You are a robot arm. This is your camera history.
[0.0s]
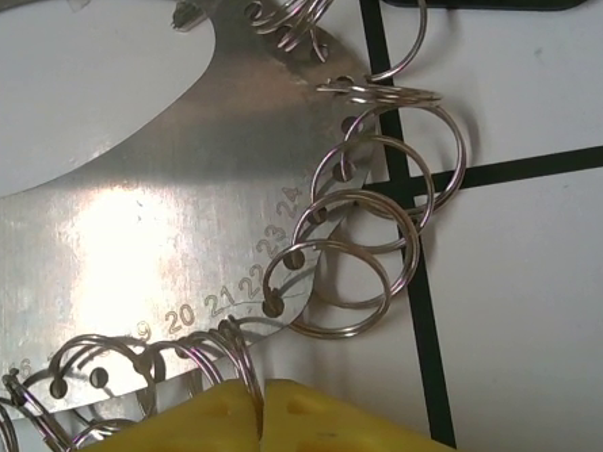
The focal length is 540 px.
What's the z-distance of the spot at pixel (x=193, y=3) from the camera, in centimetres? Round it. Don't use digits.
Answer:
Twelve centimetres
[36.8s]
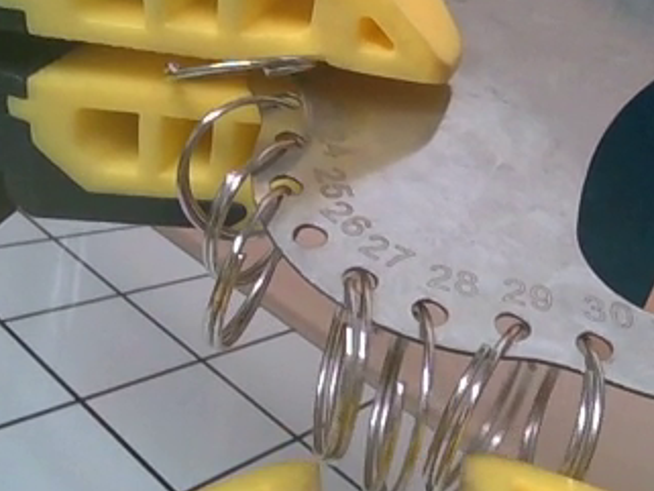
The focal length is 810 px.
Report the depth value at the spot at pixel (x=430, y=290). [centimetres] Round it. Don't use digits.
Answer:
Ten centimetres
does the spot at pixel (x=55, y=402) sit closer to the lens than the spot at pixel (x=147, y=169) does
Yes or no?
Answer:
No
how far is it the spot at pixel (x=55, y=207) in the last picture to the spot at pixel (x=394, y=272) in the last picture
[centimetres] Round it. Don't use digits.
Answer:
Six centimetres
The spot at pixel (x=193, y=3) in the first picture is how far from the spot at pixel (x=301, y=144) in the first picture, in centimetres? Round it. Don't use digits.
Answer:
Four centimetres
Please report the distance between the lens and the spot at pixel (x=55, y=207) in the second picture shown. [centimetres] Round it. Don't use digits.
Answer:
Thirteen centimetres
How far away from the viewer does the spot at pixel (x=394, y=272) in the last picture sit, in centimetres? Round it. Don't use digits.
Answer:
Ten centimetres
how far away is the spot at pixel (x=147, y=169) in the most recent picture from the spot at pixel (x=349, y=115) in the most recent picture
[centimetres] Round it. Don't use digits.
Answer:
Three centimetres
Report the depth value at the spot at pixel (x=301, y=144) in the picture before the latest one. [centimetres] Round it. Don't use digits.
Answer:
Eleven centimetres
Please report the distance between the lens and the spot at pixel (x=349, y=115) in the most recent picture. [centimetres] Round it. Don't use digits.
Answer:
Twelve centimetres
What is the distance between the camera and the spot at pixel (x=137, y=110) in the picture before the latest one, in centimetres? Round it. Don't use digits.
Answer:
Twelve centimetres
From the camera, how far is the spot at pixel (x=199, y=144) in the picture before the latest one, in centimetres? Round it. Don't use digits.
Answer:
Eleven centimetres
